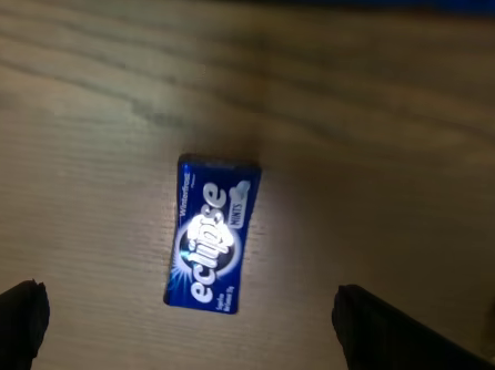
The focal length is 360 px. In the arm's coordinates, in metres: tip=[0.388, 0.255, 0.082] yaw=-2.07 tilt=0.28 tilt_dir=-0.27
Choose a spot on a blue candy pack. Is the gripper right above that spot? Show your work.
Blue candy pack: pixel (215, 234)
Spot straight below the gripper: (206, 207)
Offset right in the image ≈ 0.004 m
Offset up in the image ≈ -0.012 m
Image right, in the arm's axes = (cos(yaw), sin(yaw)) = (cos(-2.07), sin(-2.07)) = (-0.479, -0.878)
Image up, in the arm's axes = (-sin(yaw), cos(yaw)) = (0.878, -0.479)
Move = offset right * image right + offset up * image up = 0.004 * (-0.479, -0.878) + (-0.012) * (0.878, -0.479) = (-0.012, 0.002) m
Goal = tip + move = (0.388, 0.255) + (-0.012, 0.002) = (0.376, 0.257) m
Length of the move = sqrt((-0.012)^2 + 0.002^2) = 0.012 m
Lined up (within 0.02 m)? 0.012 < 0.02, so yes
